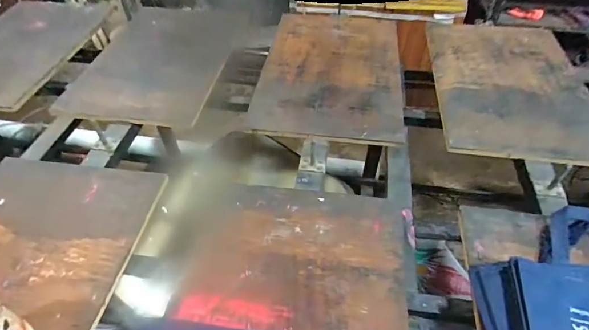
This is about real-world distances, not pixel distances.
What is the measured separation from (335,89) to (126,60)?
61.8cm

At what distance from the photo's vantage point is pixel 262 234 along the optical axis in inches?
27.33

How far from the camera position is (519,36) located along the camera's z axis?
1.155 meters

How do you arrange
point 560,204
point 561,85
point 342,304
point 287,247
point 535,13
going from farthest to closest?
point 535,13 > point 561,85 > point 560,204 > point 287,247 > point 342,304

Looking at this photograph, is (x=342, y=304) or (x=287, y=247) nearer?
(x=342, y=304)

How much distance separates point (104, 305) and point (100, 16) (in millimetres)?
1228

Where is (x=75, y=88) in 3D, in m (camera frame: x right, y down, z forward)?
(-0.627, -0.221, 1.029)

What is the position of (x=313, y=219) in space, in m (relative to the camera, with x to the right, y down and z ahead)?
(0.037, 0.108, 0.716)

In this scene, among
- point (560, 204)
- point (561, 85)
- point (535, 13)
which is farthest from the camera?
point (535, 13)

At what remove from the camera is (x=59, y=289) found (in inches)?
24.72

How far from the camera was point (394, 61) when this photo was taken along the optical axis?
43.54 inches

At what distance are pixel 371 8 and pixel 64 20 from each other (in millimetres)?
1470

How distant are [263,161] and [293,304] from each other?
1.028 meters

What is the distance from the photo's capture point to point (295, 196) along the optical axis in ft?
2.523

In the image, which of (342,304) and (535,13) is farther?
(535,13)

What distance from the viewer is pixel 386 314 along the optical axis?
58.6 centimetres

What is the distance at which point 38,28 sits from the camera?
1419 mm

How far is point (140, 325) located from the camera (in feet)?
1.970

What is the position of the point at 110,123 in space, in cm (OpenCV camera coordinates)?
(-48.5, -11.0, 94.7)

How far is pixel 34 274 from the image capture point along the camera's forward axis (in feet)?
2.128

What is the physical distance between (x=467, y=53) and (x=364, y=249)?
0.761 metres

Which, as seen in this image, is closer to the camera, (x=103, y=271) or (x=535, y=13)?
(x=103, y=271)

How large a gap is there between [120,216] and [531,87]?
1107 millimetres
